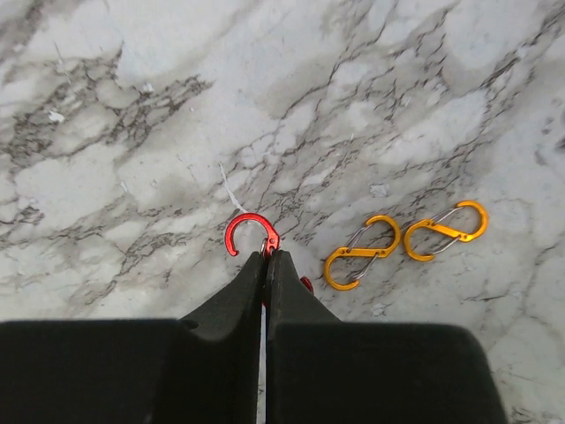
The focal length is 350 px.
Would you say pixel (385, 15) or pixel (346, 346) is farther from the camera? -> Pixel (385, 15)
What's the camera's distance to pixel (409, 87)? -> About 0.205 metres
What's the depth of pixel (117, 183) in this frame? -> About 0.197 metres
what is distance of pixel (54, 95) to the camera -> About 0.199 metres
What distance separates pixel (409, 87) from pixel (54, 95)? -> About 0.208 metres
